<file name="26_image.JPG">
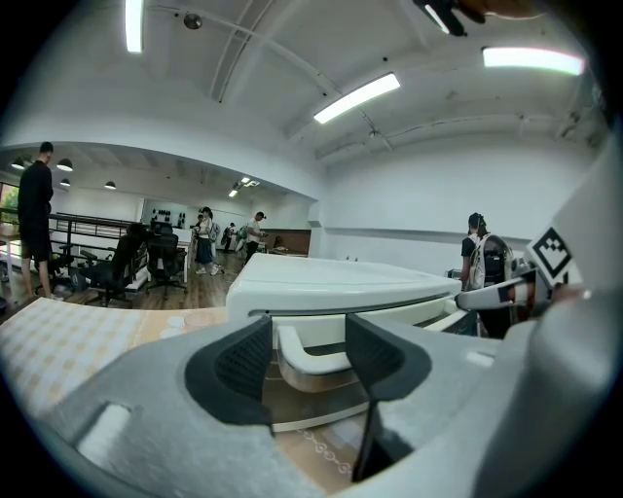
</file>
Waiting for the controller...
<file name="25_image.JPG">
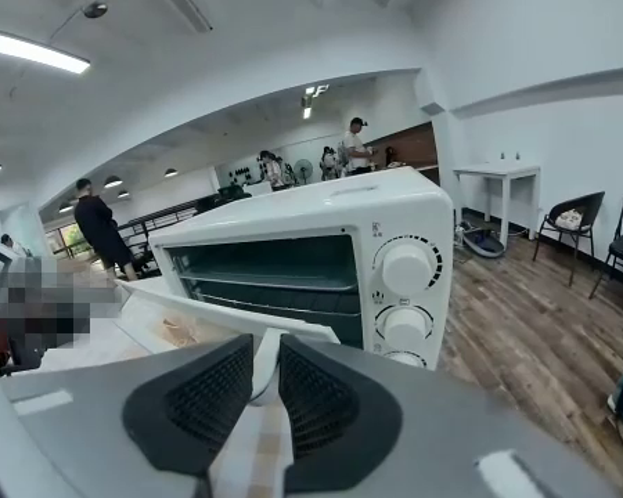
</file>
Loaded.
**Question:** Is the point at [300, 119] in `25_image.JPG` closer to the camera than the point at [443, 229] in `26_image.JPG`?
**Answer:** no

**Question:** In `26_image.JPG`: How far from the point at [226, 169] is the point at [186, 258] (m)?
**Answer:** ~1.75 metres

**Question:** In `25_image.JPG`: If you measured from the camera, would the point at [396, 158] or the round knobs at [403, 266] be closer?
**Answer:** the round knobs at [403, 266]

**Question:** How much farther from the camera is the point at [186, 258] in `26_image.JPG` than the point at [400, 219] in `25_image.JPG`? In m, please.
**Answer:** 2.04 metres

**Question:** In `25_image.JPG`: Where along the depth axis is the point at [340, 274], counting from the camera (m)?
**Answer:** ~0.23 metres

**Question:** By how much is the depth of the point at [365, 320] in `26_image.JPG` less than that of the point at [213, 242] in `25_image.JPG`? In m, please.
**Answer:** 0.16 metres

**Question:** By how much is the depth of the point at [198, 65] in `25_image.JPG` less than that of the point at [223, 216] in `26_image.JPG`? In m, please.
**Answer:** 2.80 metres

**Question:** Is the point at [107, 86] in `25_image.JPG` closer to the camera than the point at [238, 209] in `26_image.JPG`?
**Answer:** yes

